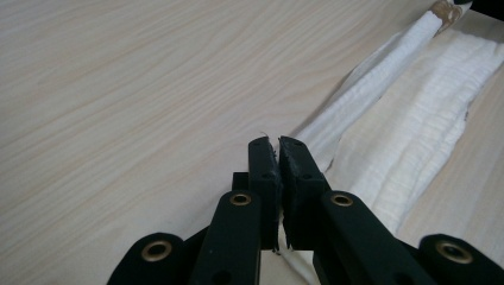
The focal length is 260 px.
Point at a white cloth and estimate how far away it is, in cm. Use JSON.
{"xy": [397, 131], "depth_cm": 20.1}
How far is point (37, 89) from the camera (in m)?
0.220
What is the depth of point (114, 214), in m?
0.161
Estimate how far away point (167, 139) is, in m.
0.193
